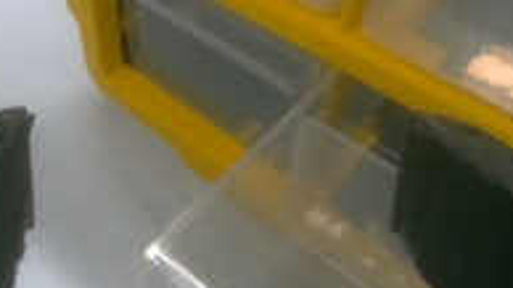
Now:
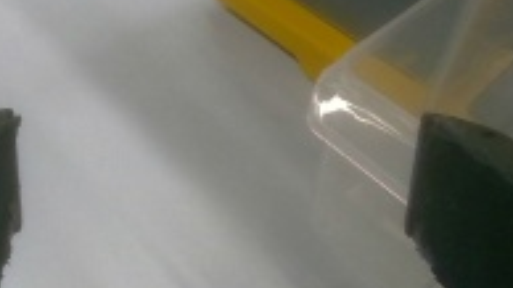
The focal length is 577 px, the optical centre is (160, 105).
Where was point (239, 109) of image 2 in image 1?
[124, 209]
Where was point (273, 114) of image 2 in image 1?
[157, 212]
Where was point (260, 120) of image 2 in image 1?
[144, 219]
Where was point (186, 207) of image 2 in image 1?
out of view
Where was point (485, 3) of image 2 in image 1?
[313, 136]
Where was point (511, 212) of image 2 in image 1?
on the gripper
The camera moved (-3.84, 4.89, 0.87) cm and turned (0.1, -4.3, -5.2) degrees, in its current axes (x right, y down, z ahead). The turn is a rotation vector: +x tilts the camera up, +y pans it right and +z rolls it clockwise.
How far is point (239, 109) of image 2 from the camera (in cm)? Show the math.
Same point in image 1: (124, 209)
Lens distortion: small
Corrected for the turn = (124, 209) rotated by (-0.1, 4.3, 5.2) degrees = (158, 208)
Disparity in y = 208 − 109 = 99 px
Pixels from centre = 208 − 105 = 103 px
Depth = (focal length × move down − pixels from centre × move ahead) ÷ disparity = (577 × 4.89 − 103 × 0.87) ÷ 99 = (2821.53 − 89.61) ÷ 99 = 2731.92 ÷ 99 = 27.6 cm
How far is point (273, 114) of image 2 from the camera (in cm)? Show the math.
Same point in image 1: (157, 212)
Lens distortion: small
Corrected for the turn = (157, 212) rotated by (-0.1, 4.3, 5.2) degrees = (191, 214)
Disparity in y = 214 − 114 = 100 px
Pixels from centre = 214 − 105 = 109 px
Depth = (focal length × move down − pixels from centre × move ahead) ÷ disparity = (577 × 4.89 − 109 × 0.87) ÷ 100 = (2821.53 − 94.83) ÷ 100 = 2726.7 ÷ 100 = 27.3 cm
